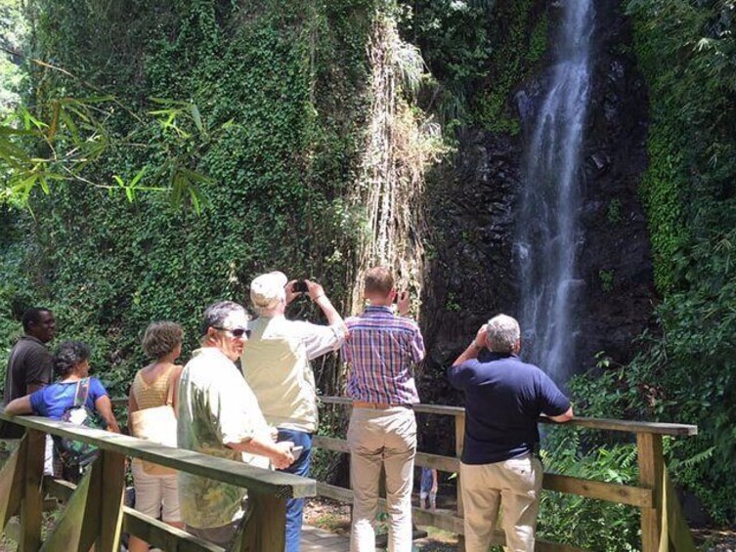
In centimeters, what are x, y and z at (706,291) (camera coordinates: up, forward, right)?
(-19, 869, 420)

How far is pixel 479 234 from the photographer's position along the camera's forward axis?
35.6 feet

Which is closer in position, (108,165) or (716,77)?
(716,77)

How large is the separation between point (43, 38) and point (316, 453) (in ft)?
30.1

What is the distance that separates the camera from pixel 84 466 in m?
4.28

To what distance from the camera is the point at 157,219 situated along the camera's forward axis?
34.0ft

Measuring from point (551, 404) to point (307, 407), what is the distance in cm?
130

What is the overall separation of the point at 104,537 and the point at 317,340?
1.43 metres

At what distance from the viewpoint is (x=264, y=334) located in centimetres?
374

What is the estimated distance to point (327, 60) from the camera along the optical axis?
30.4ft

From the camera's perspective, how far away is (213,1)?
34.9 ft

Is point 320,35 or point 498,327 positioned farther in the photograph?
point 320,35

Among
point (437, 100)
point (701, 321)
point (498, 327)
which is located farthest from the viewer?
point (437, 100)

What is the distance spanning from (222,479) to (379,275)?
1.91m

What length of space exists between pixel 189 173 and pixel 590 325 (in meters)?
8.62

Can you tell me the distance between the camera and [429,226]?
9698 mm

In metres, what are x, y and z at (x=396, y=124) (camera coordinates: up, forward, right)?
(2.02, 9.30, 0.38)

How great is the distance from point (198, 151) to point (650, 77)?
7.20m

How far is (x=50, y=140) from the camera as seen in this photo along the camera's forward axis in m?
2.74

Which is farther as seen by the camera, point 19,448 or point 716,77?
point 716,77

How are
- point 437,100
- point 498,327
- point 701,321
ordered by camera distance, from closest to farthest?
point 498,327, point 701,321, point 437,100

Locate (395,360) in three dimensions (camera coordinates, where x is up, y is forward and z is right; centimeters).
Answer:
(-48, 397, 16)

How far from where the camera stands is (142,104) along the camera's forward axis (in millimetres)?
11355
